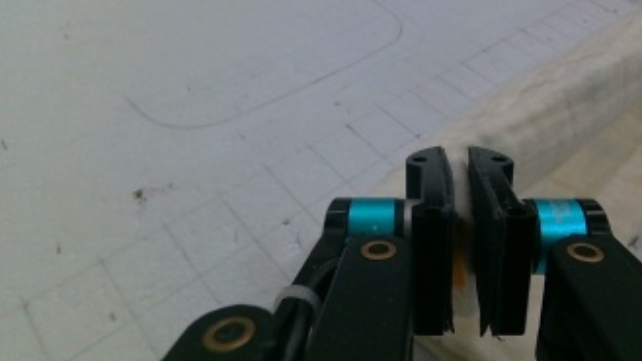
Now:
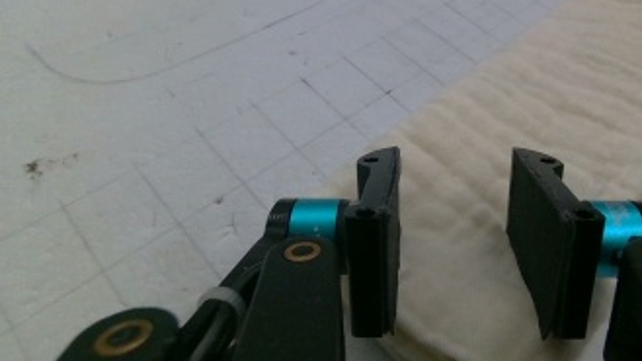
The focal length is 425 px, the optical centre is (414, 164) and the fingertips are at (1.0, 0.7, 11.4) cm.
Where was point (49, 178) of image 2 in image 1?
[152, 203]
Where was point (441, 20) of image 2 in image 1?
[459, 76]
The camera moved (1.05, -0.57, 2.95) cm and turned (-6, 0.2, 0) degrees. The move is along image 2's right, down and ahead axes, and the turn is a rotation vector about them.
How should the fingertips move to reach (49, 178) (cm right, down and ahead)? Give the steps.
Match in image 1: (152, 203)
Lens distortion: small
With the camera's turn undone = (152, 203) rotated by (6, -0.2, 0) degrees = (151, 158)
Shift in x = 151 − 49 = 102 px
Pixels from centre = 151 − 414 = -263 px
Depth = (focal length × move right − pixels from centre × move ahead) / shift = (425 × 1.05 − (-263) × 2.95) / 102 = (446.25 − (-775.85)) / 102 = 1222.1 / 102 = 12.0 cm
Right of the camera = (x − centre x) × depth / focal length = (49 − 414) × 12.0 / 425 = -10.3 cm
Down from the camera = (y − centre y) × depth / focal length = (178 − 164) × 12.0 / 425 = 0.4 cm
From the fingertips = (right, down, depth) − fingertips = (-10.3, 0.4, 12.0) − (1.0, 0.7, 11.4) = (-11.3, -0.3, 0.6) cm
Would the fingertips close on that exact spot? no
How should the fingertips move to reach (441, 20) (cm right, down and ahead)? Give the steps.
Match in image 1: (459, 76)
Lens distortion: small
With the camera's turn undone = (459, 76) rotated by (6, -0.2, 0) degrees = (459, 28)
Shift in x = 459 − 441 = 18 px
Pixels from centre = 459 − 414 = 45 px
Depth = (focal length × move right − pixels from centre × move ahead) / shift = (425 × 1.05 − 45 × 2.95) / 18 = (446.25 − 132.75) / 18 = 313.5 / 18 = 17.4 cm
Right of the camera = (x − centre x) × depth / focal length = (441 − 414) × 17.4 / 425 = 1.1 cm
Down from the camera = (y − centre y) × depth / focal length = (20 − 164) × 17.4 / 425 = -5.9 cm
From the fingertips = (right, down, depth) − fingertips = (1.1, -5.9, 17.4) − (1.0, 0.7, 11.4) = (0.1, -6.6, 6.0) cm
Would the fingertips close on that exact spot? no
